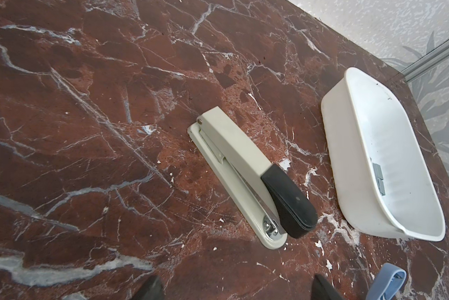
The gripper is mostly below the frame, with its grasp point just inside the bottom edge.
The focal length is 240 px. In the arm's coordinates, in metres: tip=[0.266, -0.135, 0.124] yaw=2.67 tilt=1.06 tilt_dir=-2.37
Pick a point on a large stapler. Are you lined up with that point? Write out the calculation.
Large stapler: pixel (278, 211)
Where the gripper would land if it went straight down: (157, 293)
Error right in the image ≈ 0.090 m
Error up in the image ≈ 0.062 m
Image right, in the arm's axes = (cos(yaw), sin(yaw)) = (cos(2.67), sin(2.67)) = (-0.891, 0.454)
Image up, in the arm's axes = (-sin(yaw), cos(yaw)) = (-0.454, -0.891)
Move = error right × image right + error up × image up = 0.090 × (-0.891, 0.454) + 0.062 × (-0.454, -0.891) = (-0.108, -0.014) m
New position = tip + move = (0.266, -0.135) + (-0.108, -0.014) = (0.158, -0.149) m
Distance to move = √((-0.108)² + (-0.014)²) = 0.109 m
Lined up (within 0.02 m)? 0.109 ≥ 0.02, so no
